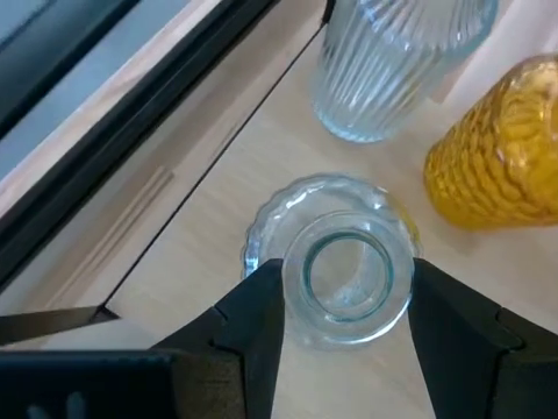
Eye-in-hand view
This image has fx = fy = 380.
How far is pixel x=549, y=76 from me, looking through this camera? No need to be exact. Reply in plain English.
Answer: Close to 133 millimeters.
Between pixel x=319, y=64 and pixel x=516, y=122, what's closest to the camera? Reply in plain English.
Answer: Pixel x=516, y=122 sits closer.
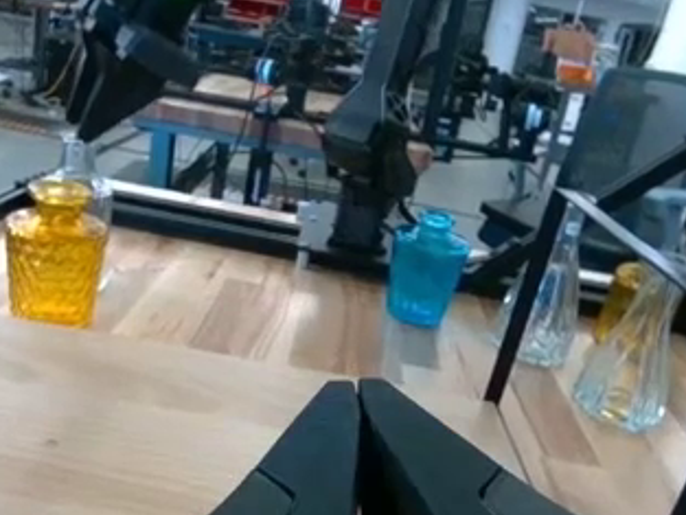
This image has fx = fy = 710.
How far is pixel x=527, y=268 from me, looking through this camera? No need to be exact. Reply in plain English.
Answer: Close to 421 millimeters.
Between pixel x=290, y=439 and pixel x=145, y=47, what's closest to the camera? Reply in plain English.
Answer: Pixel x=290, y=439 sits closer.
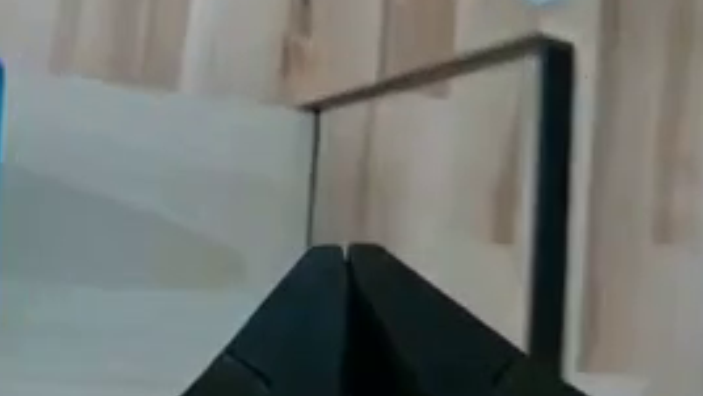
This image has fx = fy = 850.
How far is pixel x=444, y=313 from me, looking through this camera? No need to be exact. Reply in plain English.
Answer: Close to 85 millimeters.
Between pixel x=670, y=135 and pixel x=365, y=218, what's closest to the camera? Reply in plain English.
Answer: Pixel x=365, y=218 sits closer.
